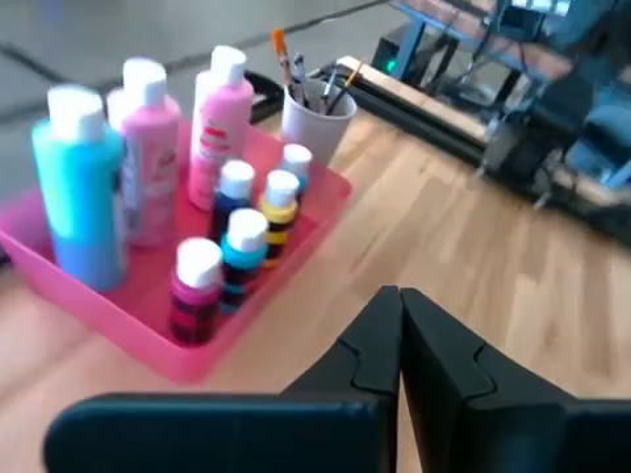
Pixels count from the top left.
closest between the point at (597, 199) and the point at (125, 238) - the point at (125, 238)
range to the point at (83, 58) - 2255 millimetres
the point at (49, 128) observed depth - 278 millimetres
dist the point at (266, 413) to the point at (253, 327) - 353 millimetres
